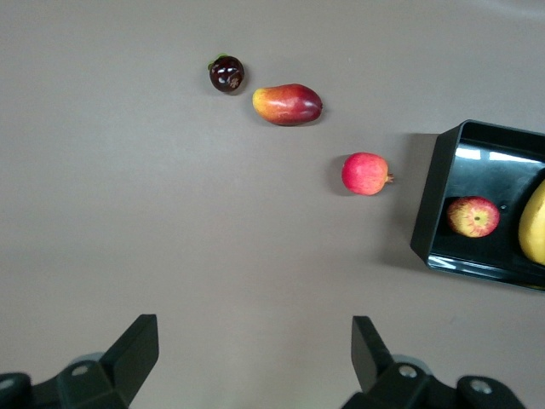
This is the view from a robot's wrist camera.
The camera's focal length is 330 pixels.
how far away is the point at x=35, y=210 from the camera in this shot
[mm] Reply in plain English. Roughly 658mm.
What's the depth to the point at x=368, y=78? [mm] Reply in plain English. About 597mm from the camera.
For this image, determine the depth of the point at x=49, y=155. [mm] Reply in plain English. It's 644mm away.
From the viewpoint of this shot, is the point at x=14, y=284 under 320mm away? Nope.
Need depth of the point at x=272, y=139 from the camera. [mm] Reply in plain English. Somewhere near 619mm.
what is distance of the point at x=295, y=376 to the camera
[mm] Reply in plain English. Roughly 671mm from the viewpoint.
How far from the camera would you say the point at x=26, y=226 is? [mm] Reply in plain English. The depth is 663mm.
